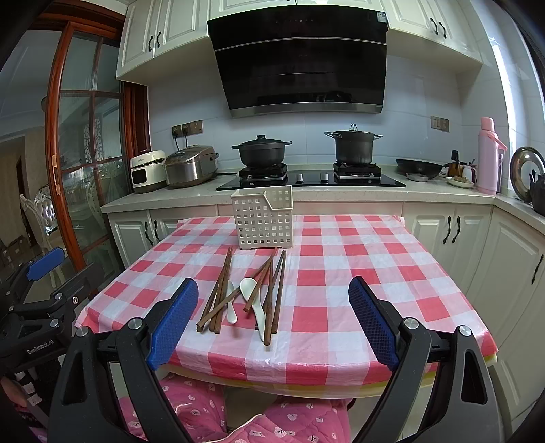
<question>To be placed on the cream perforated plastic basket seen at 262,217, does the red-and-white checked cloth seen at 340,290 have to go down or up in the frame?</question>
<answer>up</answer>
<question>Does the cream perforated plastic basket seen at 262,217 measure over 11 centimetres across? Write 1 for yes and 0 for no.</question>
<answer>1</answer>
